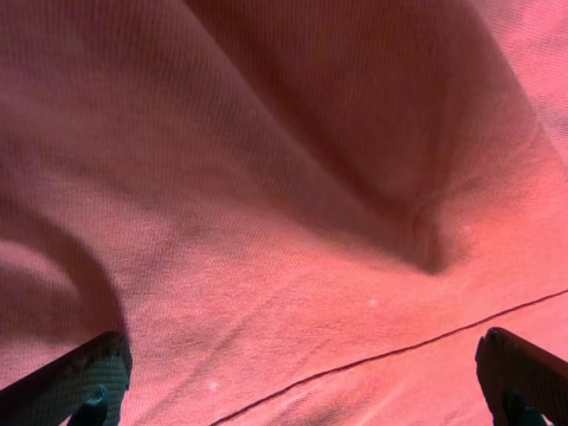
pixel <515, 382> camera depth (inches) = 3.0
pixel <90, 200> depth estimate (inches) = 3.7
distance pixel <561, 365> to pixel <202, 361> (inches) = 3.6
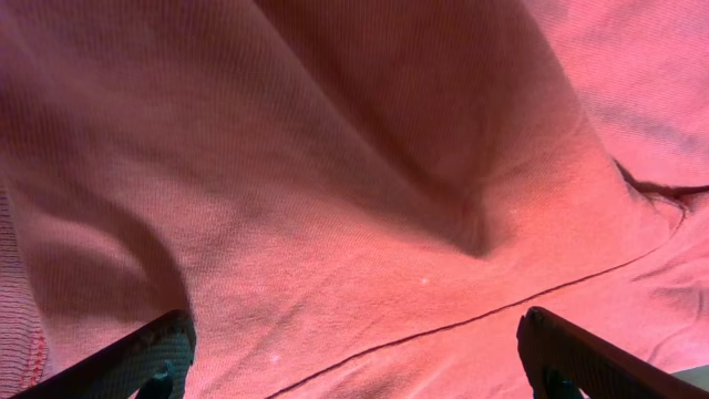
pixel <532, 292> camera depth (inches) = 6.0
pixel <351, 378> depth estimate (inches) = 5.4
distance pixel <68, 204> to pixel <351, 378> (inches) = 4.3
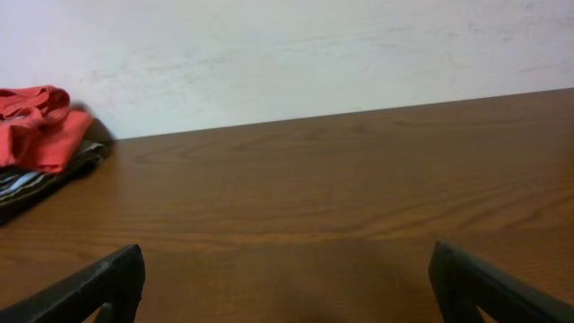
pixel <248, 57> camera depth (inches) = 21.2
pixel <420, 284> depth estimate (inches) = 10.3
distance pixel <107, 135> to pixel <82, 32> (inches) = 8.3
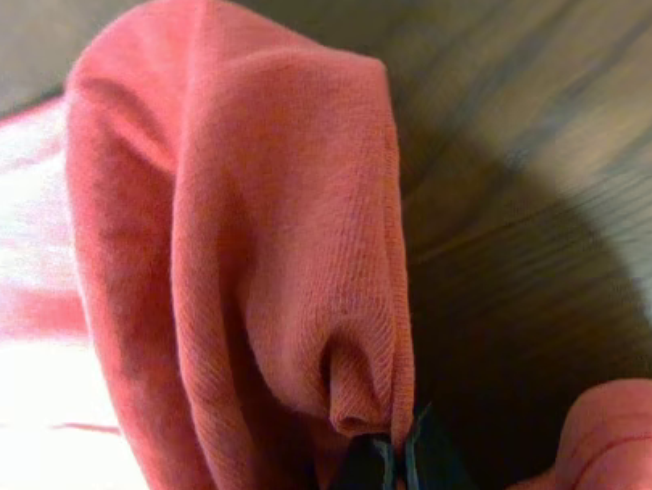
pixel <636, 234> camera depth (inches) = 5.9
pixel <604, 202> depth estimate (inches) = 5.9
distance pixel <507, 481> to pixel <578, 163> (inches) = 4.6
